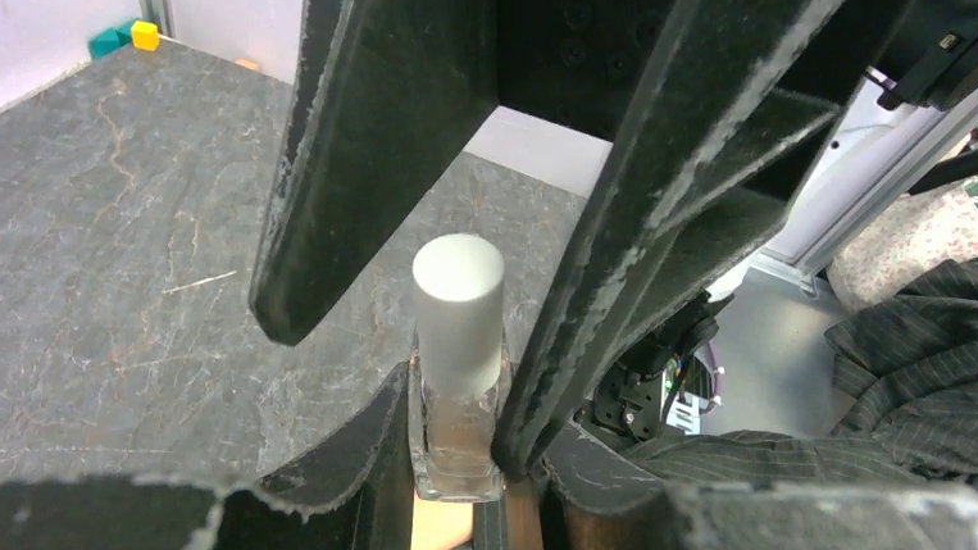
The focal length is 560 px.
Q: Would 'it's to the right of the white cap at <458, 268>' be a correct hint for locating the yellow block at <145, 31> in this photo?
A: no
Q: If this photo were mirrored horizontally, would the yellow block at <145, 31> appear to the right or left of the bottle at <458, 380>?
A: right
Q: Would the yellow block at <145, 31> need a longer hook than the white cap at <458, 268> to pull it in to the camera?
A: yes
